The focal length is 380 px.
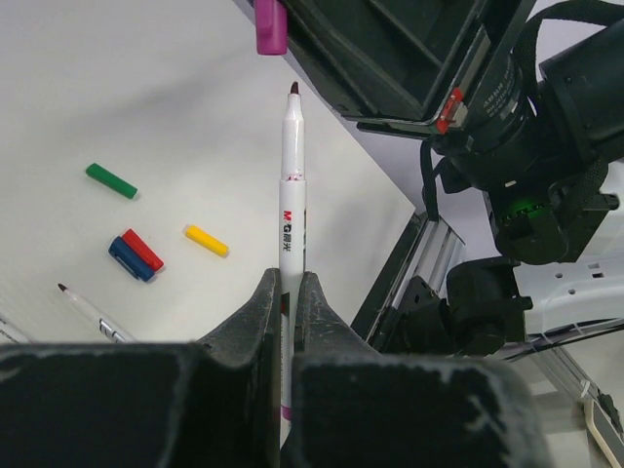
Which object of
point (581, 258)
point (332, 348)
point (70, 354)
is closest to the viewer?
point (70, 354)

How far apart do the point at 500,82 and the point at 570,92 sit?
0.173 feet

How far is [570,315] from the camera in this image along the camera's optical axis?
344 millimetres

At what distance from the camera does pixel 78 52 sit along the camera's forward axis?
378 millimetres

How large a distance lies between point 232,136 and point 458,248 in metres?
0.45

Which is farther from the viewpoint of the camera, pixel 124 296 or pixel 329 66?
pixel 124 296

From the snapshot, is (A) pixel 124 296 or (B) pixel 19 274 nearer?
(B) pixel 19 274

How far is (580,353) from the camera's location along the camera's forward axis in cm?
67.6

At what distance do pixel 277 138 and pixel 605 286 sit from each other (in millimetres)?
395

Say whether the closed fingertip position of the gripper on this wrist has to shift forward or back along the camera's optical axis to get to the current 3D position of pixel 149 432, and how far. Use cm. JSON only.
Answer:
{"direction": "back", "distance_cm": 11.2}

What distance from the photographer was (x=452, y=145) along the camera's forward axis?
0.735ft

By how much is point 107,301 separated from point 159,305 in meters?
0.04

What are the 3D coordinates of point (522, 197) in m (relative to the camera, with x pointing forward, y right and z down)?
(0.255, 0.142, -0.026)

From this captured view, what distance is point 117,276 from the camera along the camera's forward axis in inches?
11.68

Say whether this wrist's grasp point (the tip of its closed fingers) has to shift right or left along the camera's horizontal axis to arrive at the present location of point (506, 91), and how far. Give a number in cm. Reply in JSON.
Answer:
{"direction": "right", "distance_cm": 9.9}

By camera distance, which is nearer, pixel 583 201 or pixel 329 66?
pixel 329 66

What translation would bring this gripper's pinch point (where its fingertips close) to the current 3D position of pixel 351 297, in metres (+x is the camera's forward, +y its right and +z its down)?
(0.304, 0.047, 0.054)

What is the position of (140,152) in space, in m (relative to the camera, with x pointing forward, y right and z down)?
(0.366, -0.164, -0.081)

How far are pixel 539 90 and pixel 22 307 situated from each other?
351 mm

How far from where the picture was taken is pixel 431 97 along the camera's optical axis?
0.525ft

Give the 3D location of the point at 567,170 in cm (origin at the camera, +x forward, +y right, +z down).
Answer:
(24.3, 16.5, -4.3)

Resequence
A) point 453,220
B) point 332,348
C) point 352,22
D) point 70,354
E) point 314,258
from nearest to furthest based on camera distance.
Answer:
point 70,354, point 332,348, point 352,22, point 314,258, point 453,220

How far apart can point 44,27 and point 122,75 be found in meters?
0.07

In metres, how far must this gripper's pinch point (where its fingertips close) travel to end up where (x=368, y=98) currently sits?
0.08

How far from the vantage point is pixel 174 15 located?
504 millimetres

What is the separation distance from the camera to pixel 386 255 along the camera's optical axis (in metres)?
0.54

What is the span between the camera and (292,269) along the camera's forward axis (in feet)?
0.44
